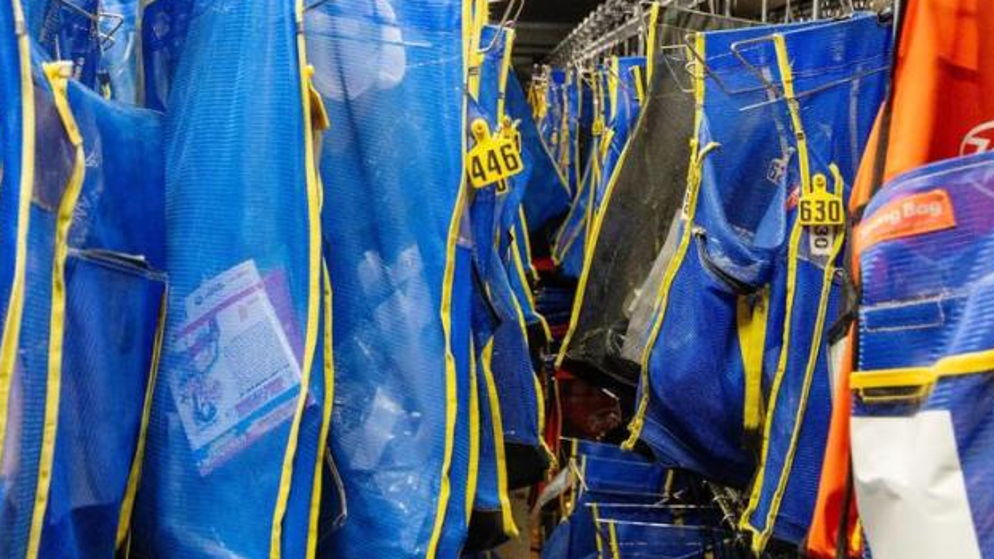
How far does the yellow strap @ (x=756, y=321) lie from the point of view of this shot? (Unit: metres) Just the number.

1.845

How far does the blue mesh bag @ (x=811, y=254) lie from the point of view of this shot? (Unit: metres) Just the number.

1.730

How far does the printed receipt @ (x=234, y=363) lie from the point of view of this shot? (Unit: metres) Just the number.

1.118

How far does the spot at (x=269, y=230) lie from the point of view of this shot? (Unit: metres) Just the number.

1.134

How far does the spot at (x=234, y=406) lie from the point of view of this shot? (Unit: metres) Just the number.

1.112

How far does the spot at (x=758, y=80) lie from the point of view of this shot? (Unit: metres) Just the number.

1.911

